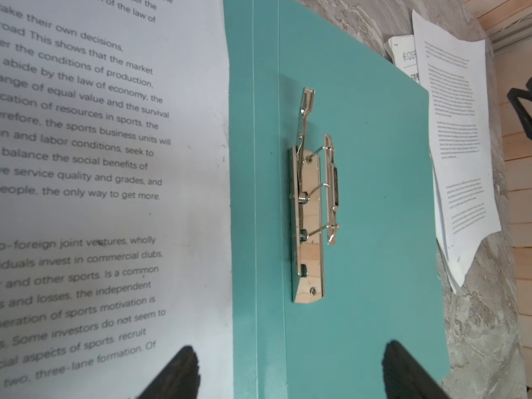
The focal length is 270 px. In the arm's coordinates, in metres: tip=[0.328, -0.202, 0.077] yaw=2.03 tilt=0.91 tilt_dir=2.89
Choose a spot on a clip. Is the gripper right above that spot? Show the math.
Clip: pixel (310, 225)
Going straight down, the gripper lands at: (211, 325)
Offset right in the picture ≈ 0.067 m
Offset up in the picture ≈ 0.050 m
Picture right, in the arm's axes = (cos(yaw), sin(yaw)) = (cos(2.03), sin(2.03)) = (-0.443, 0.896)
Picture up, in the arm's axes = (-sin(yaw), cos(yaw)) = (-0.896, -0.443)
Move = offset right × picture right + offset up × picture up = 0.067 × (-0.443, 0.896) + 0.050 × (-0.896, -0.443) = (-0.074, 0.038) m
New position = tip + move = (0.328, -0.202) + (-0.074, 0.038) = (0.254, -0.164) m
Length of the move = √((-0.074)² + 0.038²) = 0.083 m
Lined up (within 0.02 m)? 0.083 ≥ 0.02, so no
